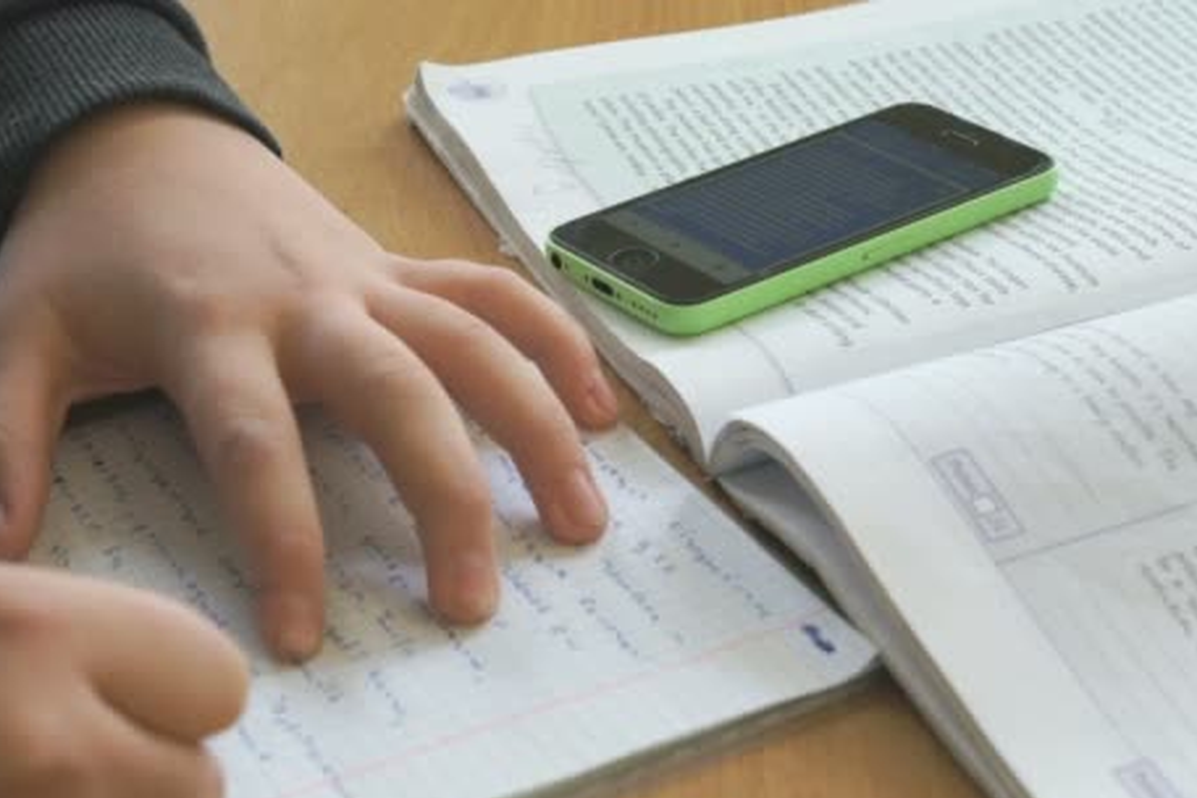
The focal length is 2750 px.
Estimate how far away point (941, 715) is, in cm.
55.3
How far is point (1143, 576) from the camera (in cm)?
57.5
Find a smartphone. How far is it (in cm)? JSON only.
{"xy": [796, 219], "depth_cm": 69.1}
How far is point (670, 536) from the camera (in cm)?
60.0
